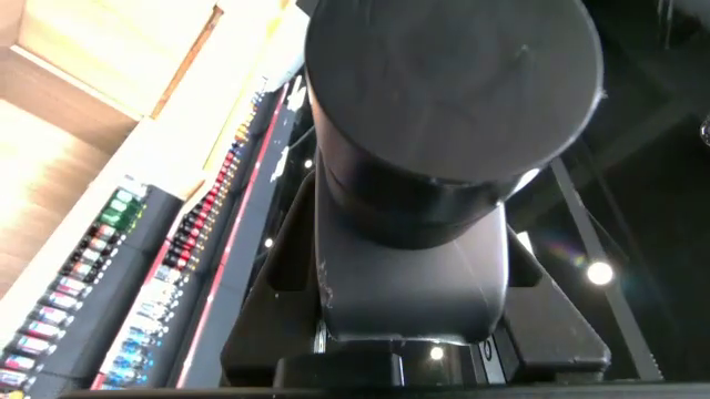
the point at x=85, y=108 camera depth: 0.763 meters
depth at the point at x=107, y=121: 0.786 meters
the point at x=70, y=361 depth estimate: 1.971 meters
